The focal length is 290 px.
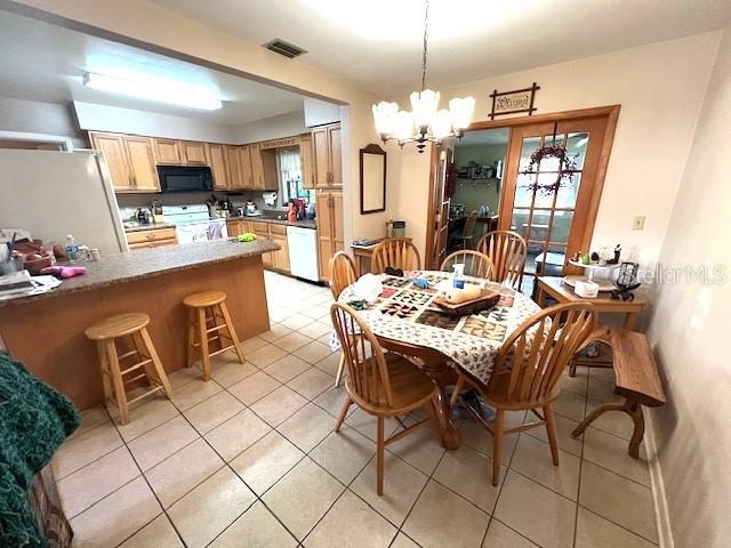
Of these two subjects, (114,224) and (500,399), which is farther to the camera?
(114,224)

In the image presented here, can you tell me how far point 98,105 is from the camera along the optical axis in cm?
381

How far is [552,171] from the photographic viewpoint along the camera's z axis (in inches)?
108

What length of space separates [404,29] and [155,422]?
9.98 ft

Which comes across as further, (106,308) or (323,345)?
(323,345)

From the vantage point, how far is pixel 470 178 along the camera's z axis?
6.84 metres

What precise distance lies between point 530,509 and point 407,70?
325cm

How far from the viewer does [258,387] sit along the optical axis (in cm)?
216

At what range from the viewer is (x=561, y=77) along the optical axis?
2.49 m

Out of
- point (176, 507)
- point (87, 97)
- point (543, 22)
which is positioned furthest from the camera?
point (87, 97)

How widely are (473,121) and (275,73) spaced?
6.33 feet

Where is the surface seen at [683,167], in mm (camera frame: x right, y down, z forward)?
(2368, -795, 2160)

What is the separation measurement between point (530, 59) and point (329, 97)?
1.78m

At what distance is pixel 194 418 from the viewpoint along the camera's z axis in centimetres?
187

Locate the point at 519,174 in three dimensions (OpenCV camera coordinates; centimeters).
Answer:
(153, -100, 289)

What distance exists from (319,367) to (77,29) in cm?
253

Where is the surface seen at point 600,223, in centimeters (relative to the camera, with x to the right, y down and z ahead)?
(206, -45, 255)

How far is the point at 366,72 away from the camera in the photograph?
2.72 meters

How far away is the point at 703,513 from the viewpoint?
104cm

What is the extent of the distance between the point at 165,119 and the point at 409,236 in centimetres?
411

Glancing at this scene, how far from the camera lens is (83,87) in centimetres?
314

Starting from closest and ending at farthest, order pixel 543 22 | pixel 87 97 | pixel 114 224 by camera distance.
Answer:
pixel 543 22
pixel 114 224
pixel 87 97

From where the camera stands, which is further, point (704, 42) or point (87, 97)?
point (87, 97)
